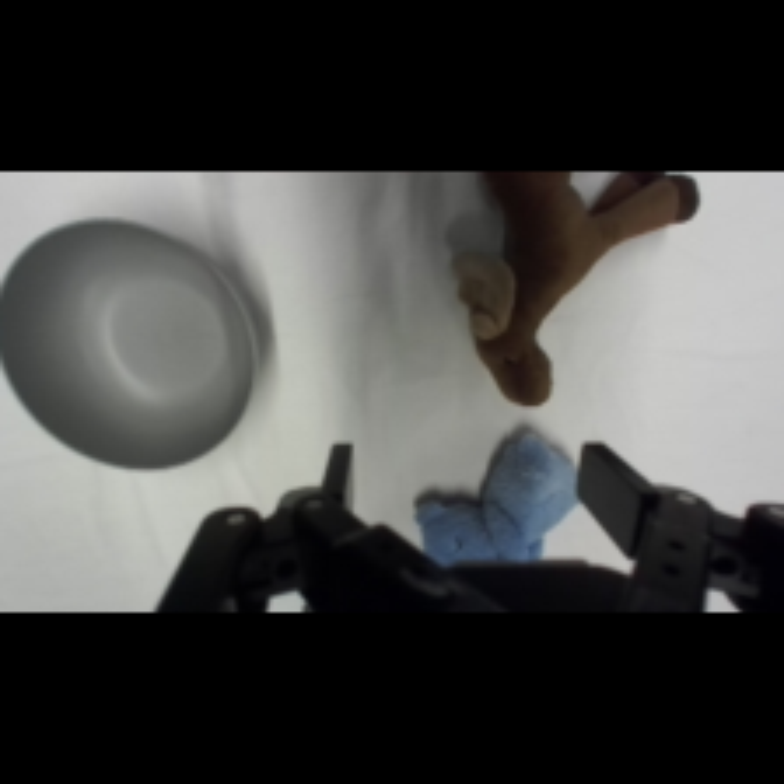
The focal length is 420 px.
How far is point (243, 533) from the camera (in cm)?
9.7
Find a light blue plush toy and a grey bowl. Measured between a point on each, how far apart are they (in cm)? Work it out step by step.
Light blue plush toy: at (533, 488), depth ~ 34.1 cm
Grey bowl: at (127, 344), depth ~ 34.3 cm
Gap in the image plane ~ 34.8 cm
Depth gap = 34.3 - 34.1 = 0.2 cm
Total distance = sqrt(gap in the image plane**2 + depth gap**2) = sqrt(34.8**2 + 0.2**2) = 34.8 cm
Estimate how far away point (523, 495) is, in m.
0.343
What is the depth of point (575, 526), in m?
0.406
